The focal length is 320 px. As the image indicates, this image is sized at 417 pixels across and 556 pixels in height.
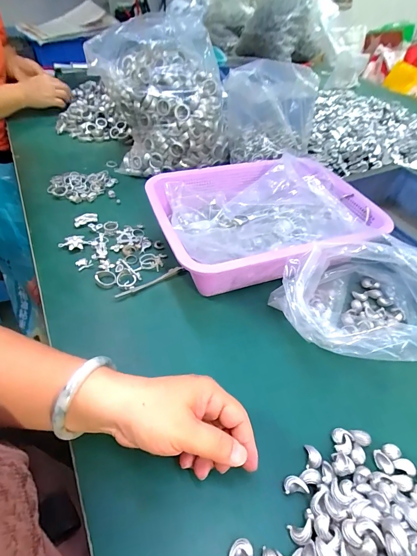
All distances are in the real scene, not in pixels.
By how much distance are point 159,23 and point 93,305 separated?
484mm

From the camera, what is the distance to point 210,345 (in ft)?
1.27

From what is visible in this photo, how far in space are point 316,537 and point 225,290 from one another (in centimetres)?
26.0

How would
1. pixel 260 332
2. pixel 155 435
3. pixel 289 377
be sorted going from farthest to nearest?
pixel 260 332 → pixel 289 377 → pixel 155 435

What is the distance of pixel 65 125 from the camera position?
0.75 m

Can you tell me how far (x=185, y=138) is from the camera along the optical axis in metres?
0.56

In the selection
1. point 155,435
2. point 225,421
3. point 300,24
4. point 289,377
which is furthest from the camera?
point 300,24

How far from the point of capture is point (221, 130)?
23.39 inches

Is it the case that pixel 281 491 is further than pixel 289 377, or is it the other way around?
pixel 289 377

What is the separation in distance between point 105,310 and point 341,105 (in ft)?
3.05

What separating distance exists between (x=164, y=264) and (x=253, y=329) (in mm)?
158

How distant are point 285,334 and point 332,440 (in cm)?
12.8

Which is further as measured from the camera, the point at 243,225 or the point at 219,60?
the point at 219,60

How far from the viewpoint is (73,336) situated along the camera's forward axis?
1.208ft

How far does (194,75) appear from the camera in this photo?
584 mm

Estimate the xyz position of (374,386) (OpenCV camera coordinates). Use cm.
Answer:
(17.6, 11.5, 33.6)

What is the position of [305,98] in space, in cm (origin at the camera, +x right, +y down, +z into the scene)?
(17.8, -32.8, 57.9)

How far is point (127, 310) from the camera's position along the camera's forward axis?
399 mm

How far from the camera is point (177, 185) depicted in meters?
0.48

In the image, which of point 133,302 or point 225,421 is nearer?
point 225,421

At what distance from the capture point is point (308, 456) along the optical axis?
0.931 feet

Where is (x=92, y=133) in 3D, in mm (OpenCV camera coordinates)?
(-267, -332, 728)

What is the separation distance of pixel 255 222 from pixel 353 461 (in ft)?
1.05
